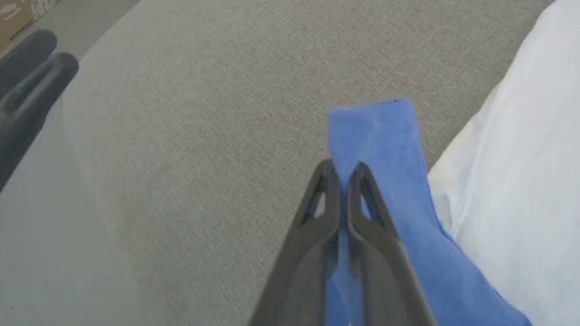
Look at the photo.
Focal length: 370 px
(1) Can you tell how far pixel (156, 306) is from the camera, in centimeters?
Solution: 26.1
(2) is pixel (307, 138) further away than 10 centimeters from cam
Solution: Yes.
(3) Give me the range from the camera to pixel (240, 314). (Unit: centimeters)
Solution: 23.1
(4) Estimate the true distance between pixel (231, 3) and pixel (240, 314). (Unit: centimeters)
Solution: 27.3
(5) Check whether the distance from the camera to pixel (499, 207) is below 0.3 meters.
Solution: Yes.
